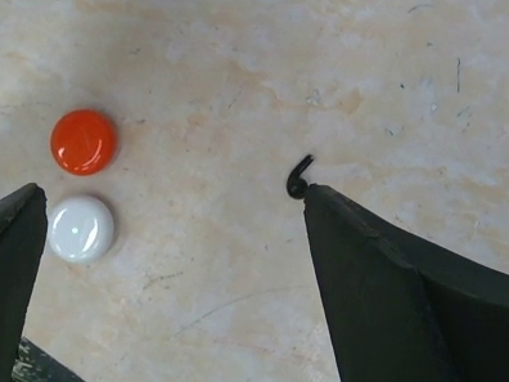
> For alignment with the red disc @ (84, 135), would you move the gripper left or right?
left
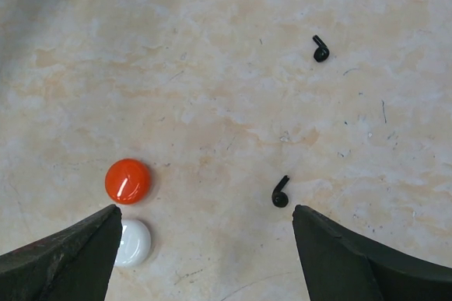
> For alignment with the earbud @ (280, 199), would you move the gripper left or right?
right
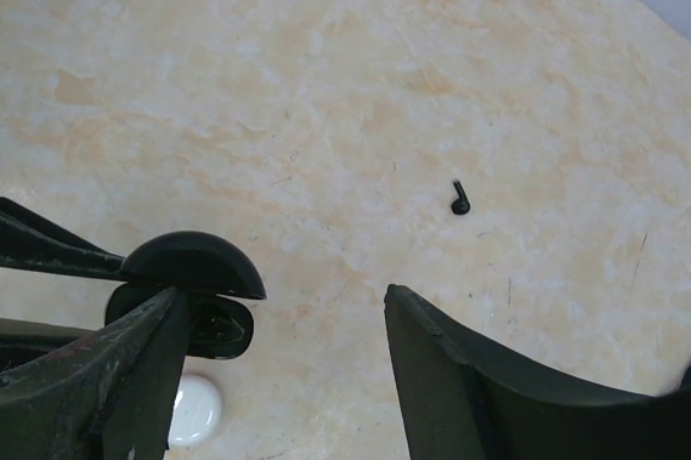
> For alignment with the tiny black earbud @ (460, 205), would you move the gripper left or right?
right
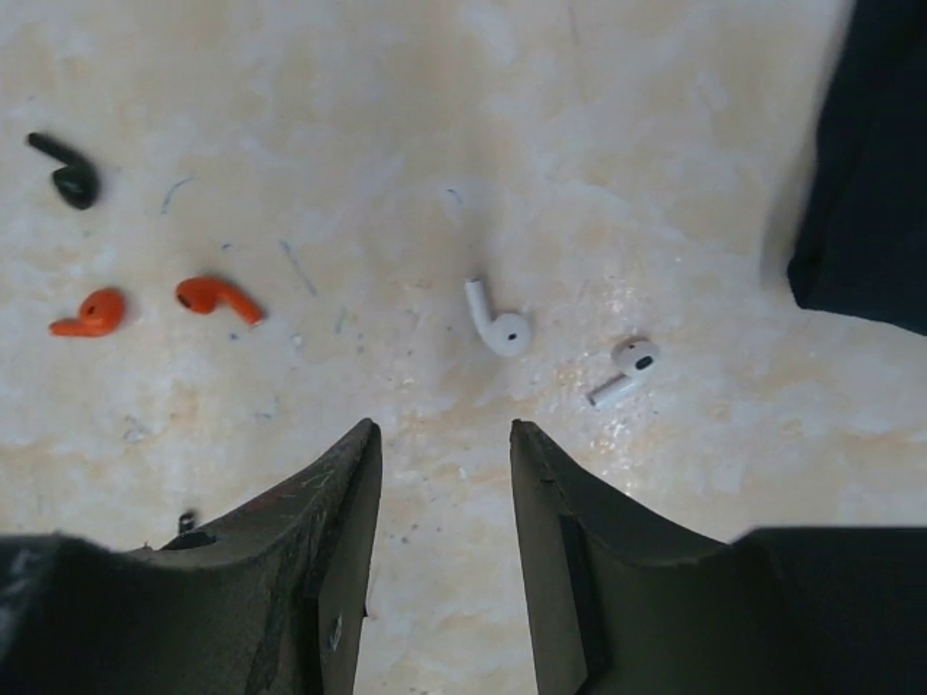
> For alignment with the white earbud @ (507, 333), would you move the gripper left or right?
right
